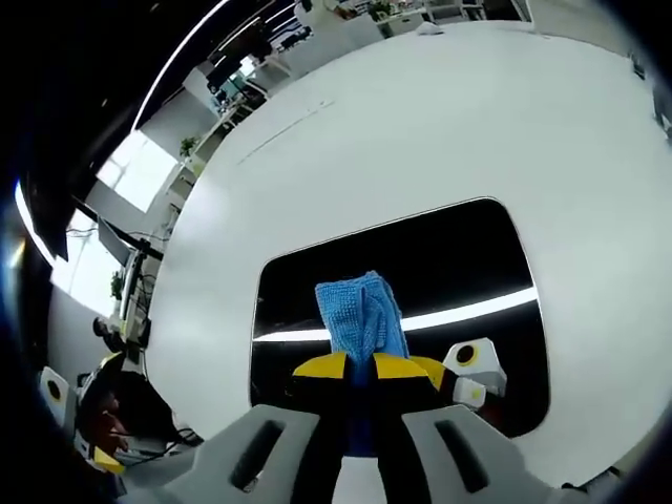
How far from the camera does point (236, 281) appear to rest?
239 millimetres

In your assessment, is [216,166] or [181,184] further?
[181,184]

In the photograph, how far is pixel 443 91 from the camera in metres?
0.21

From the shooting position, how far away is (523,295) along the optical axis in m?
0.10

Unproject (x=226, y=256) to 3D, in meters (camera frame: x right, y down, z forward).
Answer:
(-0.173, 0.001, 0.278)

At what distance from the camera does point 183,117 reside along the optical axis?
330.7cm

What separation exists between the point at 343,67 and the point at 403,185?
1.969 feet

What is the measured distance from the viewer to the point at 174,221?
12.349 feet

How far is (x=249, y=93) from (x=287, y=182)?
3.96 m

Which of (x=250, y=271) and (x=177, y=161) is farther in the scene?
(x=177, y=161)

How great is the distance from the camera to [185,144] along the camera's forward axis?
9.984 feet

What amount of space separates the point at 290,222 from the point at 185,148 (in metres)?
4.71

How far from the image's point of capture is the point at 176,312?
320 millimetres

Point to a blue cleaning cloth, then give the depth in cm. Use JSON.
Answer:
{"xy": [360, 313], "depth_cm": 10.9}

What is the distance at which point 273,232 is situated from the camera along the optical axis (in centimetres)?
24.0

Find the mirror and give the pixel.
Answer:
(441, 257)

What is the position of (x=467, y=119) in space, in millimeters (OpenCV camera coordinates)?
(125, -144, 175)

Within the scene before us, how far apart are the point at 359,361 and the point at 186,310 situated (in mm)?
347

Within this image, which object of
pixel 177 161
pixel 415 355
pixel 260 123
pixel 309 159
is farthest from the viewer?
pixel 177 161
